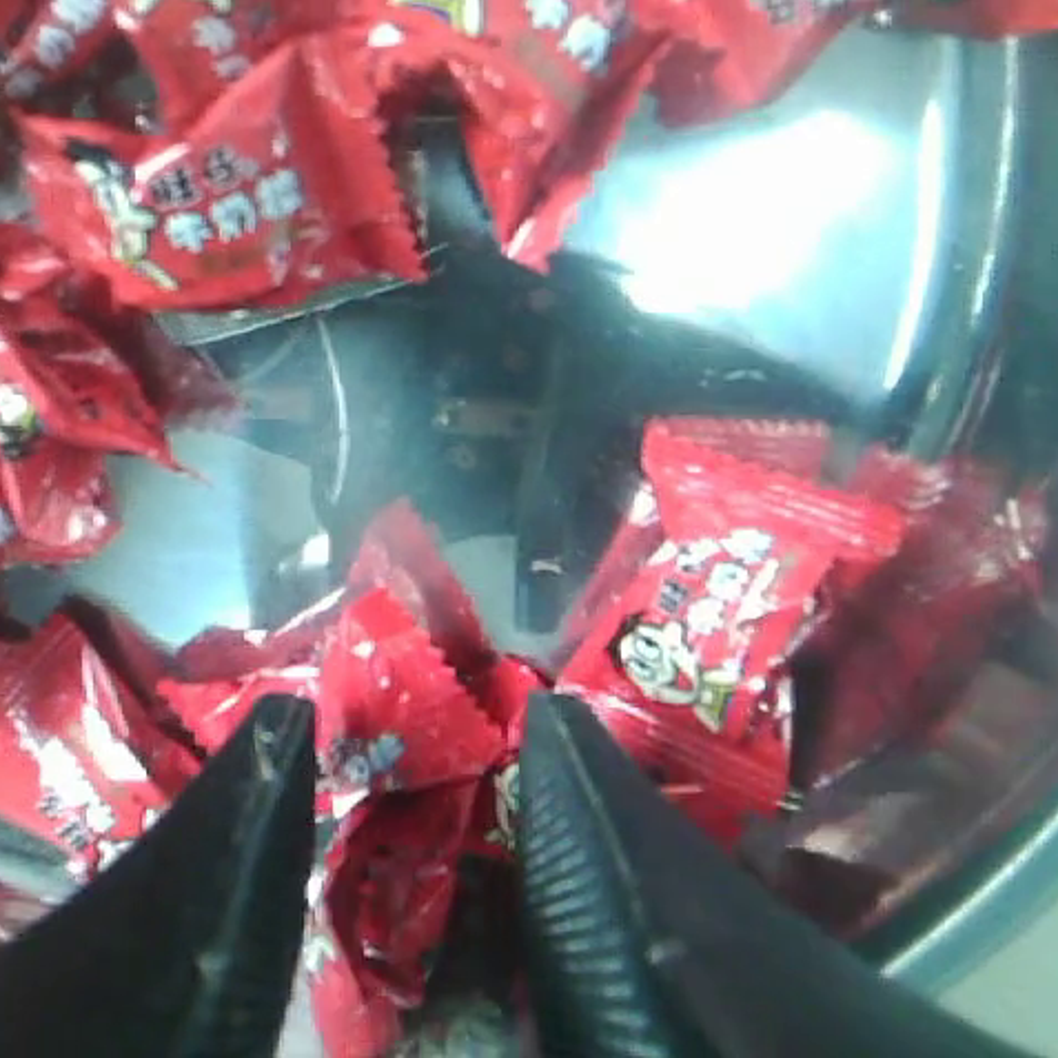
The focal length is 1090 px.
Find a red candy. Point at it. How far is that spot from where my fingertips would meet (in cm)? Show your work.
Where the fingertips would meet: at (421, 770), depth: about 12.0 cm
Red candy: at (269, 202), depth: about 10.9 cm
Forward = object depth - fingertip depth = 10.9 - 12.0 = -1.1 cm
Right of the fingertips: about -1.5 cm
Down from the fingertips: about -5.9 cm
Straight-line distance = sqrt(forward^2 + right^2 + down^2) = sqrt((-1.1)^2 + (-1.5)^2 + (-5.9)^2) = 6.2 cm
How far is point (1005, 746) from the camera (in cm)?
11.3
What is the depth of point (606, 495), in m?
0.136
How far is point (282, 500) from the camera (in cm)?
14.1
